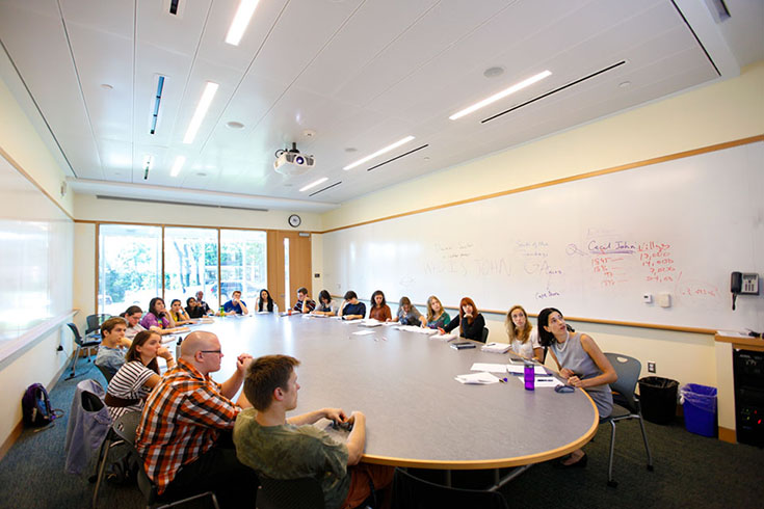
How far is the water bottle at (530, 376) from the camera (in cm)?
215.6
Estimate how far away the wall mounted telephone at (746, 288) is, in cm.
302.0
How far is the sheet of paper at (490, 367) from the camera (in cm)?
263.9
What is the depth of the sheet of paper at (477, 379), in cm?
236.9
